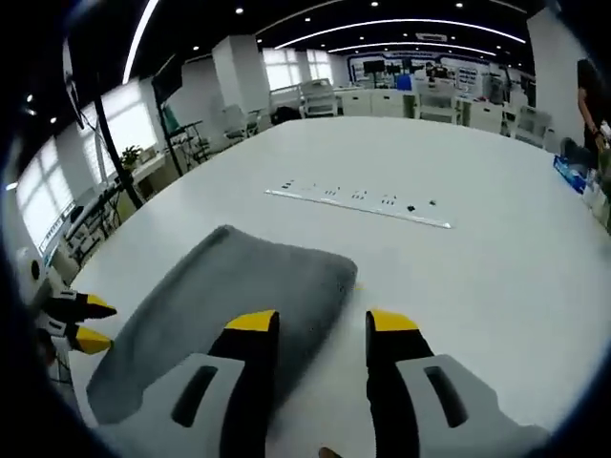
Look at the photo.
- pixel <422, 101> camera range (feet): 6
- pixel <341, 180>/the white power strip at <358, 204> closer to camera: white power strip at <358, 204>
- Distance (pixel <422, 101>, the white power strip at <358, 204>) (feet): 8
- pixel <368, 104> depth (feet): 7
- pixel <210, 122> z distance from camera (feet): 13
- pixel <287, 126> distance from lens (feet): 3
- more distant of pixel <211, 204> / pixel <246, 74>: pixel <246, 74>
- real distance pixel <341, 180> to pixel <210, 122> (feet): 16
